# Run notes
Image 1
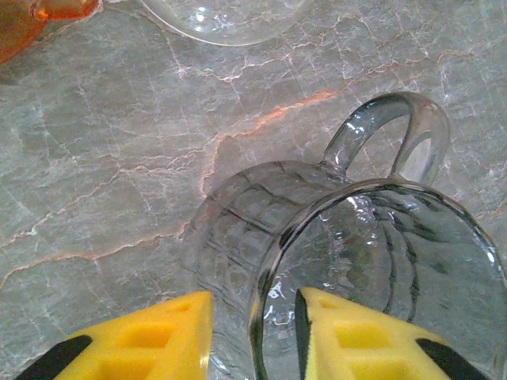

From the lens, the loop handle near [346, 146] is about 14.9 centimetres away.
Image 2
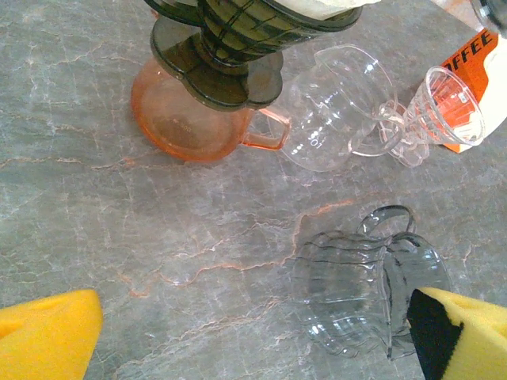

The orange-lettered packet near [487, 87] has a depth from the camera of 41.7 centimetres.
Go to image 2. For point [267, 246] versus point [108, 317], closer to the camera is point [108, 317].
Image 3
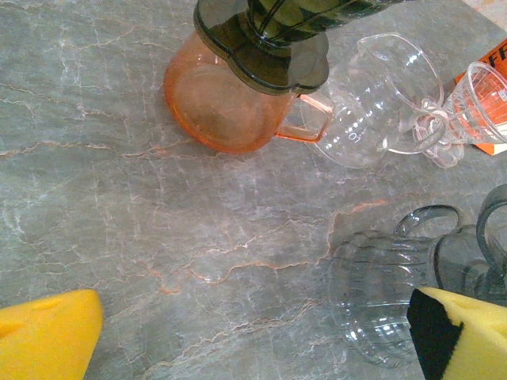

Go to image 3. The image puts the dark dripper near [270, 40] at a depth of 18.3 centimetres.
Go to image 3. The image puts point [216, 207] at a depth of 24.2 centimetres.
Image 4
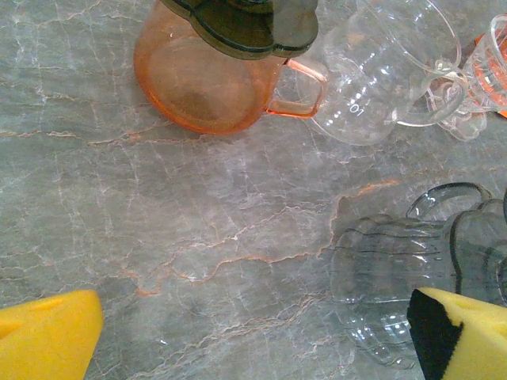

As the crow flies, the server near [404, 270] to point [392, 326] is 3.7 centimetres.
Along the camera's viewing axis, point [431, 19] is 23.5 centimetres out.
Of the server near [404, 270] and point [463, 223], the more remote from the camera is the server near [404, 270].
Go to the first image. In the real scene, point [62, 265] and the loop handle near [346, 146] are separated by 14.8 centimetres, point to point.
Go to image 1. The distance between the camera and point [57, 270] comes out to 14.7 centimetres.
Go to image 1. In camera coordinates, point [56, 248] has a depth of 14.8 centimetres.
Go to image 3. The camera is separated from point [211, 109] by 26.0 centimetres.
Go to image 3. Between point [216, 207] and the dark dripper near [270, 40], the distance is 12.3 centimetres.
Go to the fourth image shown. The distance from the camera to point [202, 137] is 23.0 centimetres.
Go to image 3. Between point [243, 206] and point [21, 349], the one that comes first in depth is point [21, 349].
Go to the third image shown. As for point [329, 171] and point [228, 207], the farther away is point [329, 171].
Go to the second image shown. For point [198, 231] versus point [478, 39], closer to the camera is point [198, 231].
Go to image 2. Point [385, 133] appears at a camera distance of 40.8 centimetres.
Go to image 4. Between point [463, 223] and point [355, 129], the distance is 12.8 centimetres.
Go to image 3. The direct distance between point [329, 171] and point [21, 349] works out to 27.9 centimetres.
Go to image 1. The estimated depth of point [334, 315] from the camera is 7.3 centimetres.
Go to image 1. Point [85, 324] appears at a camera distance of 14.8 centimetres.
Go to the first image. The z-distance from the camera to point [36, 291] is 14.5 centimetres.
